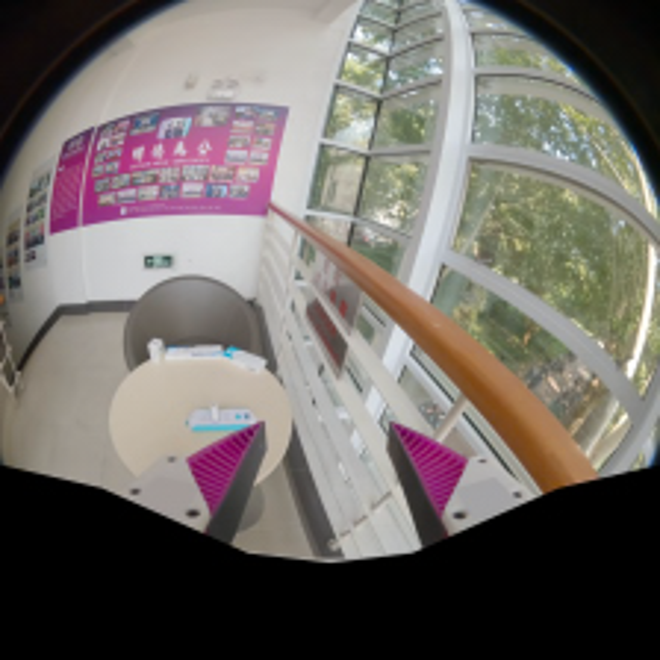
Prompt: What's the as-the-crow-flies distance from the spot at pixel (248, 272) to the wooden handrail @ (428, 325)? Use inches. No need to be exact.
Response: About 98 in.

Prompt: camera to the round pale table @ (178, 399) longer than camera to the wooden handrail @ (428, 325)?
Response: Yes.

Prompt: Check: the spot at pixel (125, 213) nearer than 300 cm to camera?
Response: Yes.

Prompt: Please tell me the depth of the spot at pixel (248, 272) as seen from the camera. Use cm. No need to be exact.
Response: About 258 cm.

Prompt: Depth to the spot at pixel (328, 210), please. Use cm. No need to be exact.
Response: About 262 cm.

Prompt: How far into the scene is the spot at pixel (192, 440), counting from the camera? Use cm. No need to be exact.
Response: About 57 cm.

